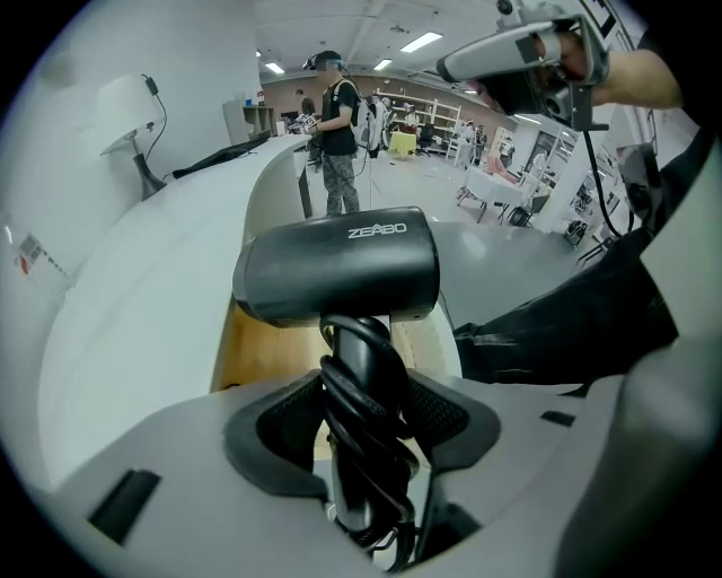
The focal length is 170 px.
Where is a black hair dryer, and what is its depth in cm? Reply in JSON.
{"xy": [335, 269], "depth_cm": 9.6}
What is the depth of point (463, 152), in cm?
324.1
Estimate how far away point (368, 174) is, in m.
2.832
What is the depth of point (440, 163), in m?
3.781
